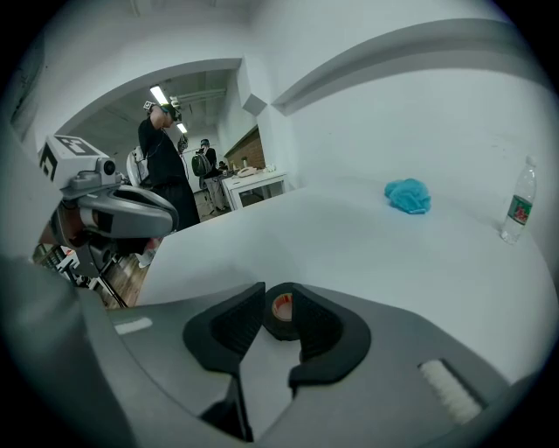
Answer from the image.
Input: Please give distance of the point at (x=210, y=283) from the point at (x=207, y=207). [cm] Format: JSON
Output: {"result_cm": 356.9}
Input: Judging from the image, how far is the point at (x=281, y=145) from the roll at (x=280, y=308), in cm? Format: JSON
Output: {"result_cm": 144.8}
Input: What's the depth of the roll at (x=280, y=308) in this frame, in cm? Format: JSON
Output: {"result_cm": 14.4}
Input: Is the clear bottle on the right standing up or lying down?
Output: The bottle is standing upright.
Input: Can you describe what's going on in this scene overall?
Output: A gripper reaches over a white surface in a bright, white-walled room, with a few items around on the surface. Another piece of robotic-looking equipment is at the left. In the background, people in dark clothes stand near a white table.
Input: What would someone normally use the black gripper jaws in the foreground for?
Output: Grasping and holding objects
